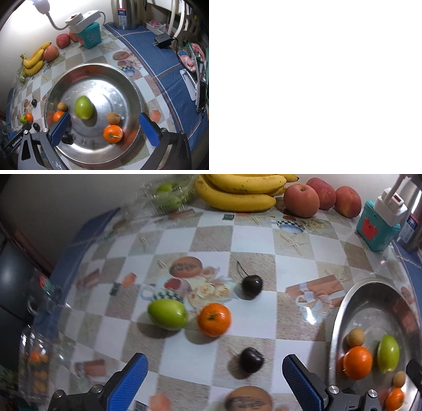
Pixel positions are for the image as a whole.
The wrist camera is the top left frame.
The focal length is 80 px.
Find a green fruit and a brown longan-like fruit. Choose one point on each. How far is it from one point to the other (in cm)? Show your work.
Green fruit: pixel (83, 107), depth ≈ 14.9 cm
Brown longan-like fruit: pixel (113, 118), depth ≈ 14.5 cm
Difference across the image ≈ 5.9 cm
Depth difference = 14.9 - 14.5 = 0.4 cm
Distance = sqrt(difference across the image^2 + depth difference^2) = sqrt(5.9^2 + 0.4^2) = 5.9 cm
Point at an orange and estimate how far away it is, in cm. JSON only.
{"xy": [113, 133], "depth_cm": 12.5}
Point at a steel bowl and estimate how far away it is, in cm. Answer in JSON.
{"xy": [130, 83], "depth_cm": 15.6}
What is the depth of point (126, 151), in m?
0.106
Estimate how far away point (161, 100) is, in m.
0.157
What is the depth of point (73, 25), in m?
0.163
